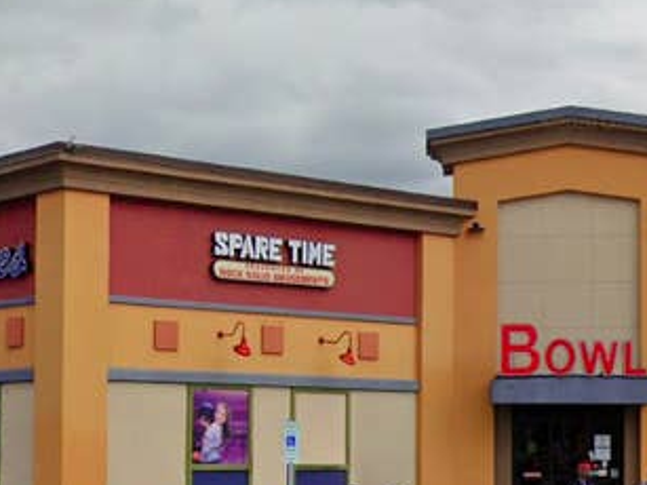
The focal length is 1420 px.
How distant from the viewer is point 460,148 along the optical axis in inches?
1223

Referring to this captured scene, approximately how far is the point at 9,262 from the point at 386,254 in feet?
25.9

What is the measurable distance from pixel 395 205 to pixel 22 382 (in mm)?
8554

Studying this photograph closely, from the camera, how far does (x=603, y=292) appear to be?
99.2 ft

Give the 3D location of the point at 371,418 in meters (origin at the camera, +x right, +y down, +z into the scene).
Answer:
(0.98, 3.54, 28.54)

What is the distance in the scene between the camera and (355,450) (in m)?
28.2

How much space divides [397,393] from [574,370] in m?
3.87

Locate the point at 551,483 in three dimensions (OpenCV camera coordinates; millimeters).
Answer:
(4781, 5063, 29719)

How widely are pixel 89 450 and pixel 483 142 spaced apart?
11436mm

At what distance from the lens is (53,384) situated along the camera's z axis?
79.5 feet

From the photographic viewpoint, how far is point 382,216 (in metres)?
29.1

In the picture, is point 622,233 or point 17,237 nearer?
point 17,237

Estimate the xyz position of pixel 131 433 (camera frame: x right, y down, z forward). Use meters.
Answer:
(-3.39, 3.37, 24.95)

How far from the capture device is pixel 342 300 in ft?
93.5

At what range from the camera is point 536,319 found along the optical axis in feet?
99.1

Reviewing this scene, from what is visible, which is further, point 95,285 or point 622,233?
point 622,233

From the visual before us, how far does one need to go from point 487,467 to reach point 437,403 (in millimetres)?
1787

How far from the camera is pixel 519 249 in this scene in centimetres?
3047

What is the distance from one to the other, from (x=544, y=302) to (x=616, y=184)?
9.54 feet

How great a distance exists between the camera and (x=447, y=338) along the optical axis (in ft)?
98.5
